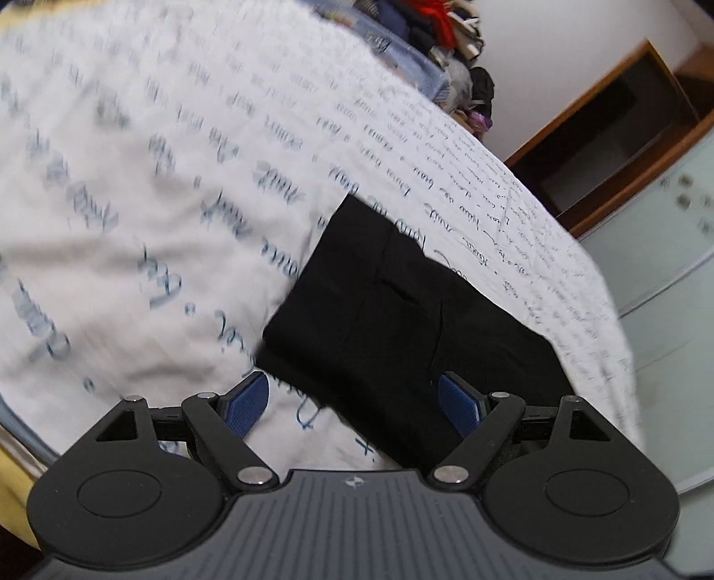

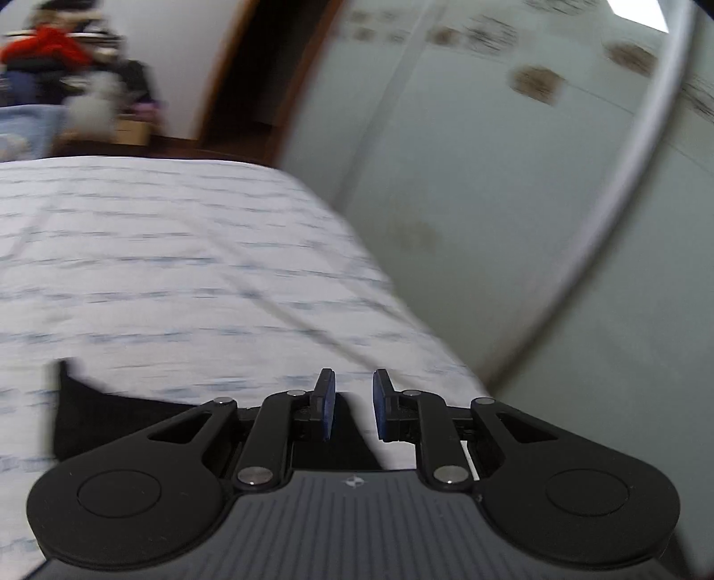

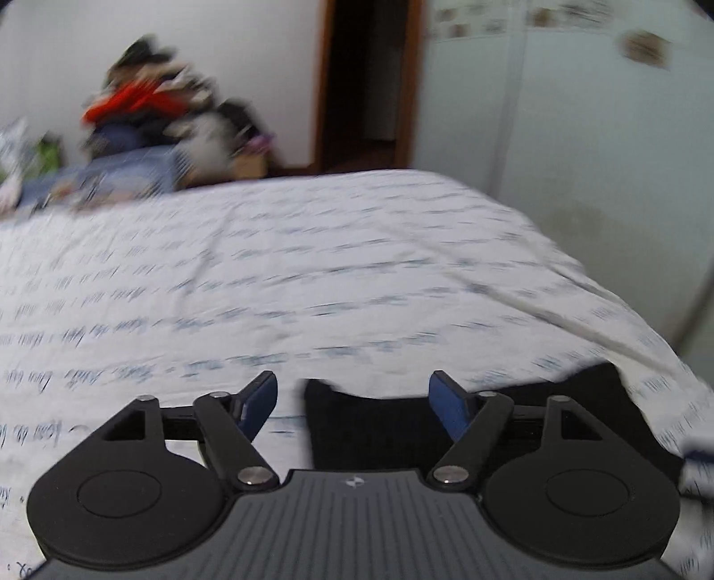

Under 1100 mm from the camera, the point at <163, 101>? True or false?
False

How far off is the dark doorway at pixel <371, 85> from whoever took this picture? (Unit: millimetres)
3384 mm from the camera.

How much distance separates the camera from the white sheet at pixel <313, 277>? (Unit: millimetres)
396 mm from the camera.

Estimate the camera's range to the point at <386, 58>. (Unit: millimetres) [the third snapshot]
Its depth is about 3109 mm.

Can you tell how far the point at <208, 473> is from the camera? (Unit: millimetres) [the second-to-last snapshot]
Maybe 58 mm.

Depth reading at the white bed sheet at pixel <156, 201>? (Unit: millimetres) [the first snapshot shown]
The white bed sheet at pixel <156, 201> sits about 171 mm away.

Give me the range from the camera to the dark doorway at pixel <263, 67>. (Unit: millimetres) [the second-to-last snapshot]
About 2854 mm.

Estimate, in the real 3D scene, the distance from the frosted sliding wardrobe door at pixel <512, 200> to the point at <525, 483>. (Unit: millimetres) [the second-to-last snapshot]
I'd say 674 mm.

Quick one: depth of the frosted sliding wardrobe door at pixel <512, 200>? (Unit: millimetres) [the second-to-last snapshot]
Depth: 614 mm.

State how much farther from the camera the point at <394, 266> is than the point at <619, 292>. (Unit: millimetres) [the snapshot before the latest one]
Around 451 mm deeper.

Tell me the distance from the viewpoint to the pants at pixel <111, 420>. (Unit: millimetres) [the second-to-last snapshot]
Around 195 mm.

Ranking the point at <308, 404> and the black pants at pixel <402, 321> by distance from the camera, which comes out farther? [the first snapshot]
My answer is the black pants at pixel <402, 321>.

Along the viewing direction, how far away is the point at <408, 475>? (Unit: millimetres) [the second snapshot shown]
Estimated at 61 mm.

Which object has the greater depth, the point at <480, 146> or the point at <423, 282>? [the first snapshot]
I think the point at <480, 146>.

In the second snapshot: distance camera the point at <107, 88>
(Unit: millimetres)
About 1369 mm from the camera.

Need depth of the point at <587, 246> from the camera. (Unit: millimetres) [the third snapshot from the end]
The point at <587, 246> sits about 1521 mm away.

